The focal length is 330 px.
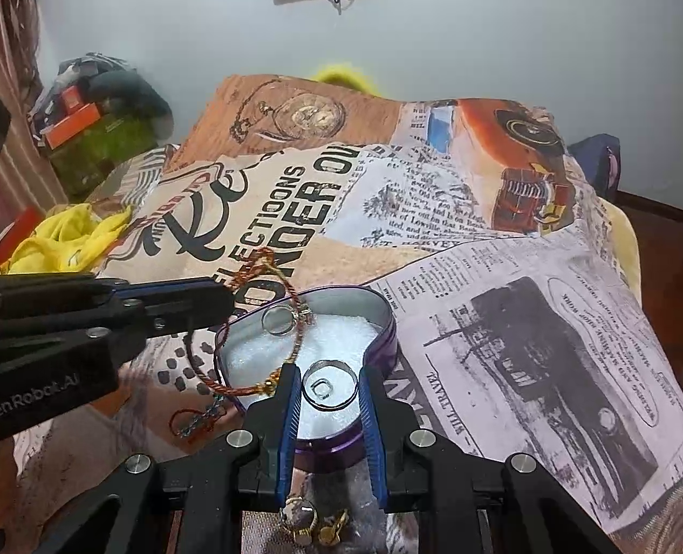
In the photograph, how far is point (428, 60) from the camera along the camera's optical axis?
109.7 cm

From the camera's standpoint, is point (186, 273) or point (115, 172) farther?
point (115, 172)

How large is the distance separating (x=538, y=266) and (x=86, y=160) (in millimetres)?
1743

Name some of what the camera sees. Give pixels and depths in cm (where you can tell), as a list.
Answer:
- purple heart-shaped tin [385,315]: 17.7 cm
- bracelet [249,277]
- silver band ring [330,385]

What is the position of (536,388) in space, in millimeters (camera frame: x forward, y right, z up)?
(155, 110, -60)

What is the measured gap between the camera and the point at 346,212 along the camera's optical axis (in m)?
0.30

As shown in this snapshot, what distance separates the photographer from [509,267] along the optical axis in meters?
0.23

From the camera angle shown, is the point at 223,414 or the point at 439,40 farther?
the point at 439,40

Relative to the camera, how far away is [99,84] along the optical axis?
1.05 meters

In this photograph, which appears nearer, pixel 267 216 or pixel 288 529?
pixel 288 529

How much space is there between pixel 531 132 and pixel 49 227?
976 millimetres

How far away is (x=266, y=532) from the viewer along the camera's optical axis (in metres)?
0.12

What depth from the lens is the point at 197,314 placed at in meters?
0.12

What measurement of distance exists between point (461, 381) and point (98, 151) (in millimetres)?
1681

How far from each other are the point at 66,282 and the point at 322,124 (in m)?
0.53

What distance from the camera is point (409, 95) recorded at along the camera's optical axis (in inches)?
48.15

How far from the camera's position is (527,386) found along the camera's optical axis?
0.16 metres

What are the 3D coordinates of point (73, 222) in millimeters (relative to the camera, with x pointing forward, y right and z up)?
(520, -551, 123)
